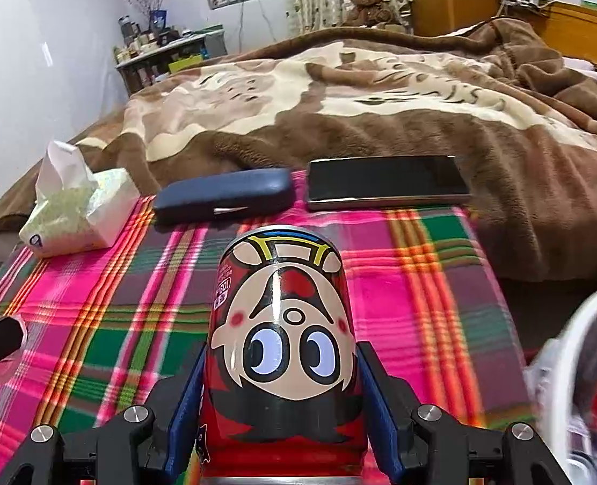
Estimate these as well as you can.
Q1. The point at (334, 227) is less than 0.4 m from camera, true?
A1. yes

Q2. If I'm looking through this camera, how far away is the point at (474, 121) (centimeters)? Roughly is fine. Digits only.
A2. 48

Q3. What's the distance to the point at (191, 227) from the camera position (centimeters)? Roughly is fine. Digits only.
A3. 31

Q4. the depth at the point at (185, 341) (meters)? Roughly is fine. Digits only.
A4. 0.21

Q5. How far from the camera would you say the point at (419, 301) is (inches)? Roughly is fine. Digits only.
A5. 8

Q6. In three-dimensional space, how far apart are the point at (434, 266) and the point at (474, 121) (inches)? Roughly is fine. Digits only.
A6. 16

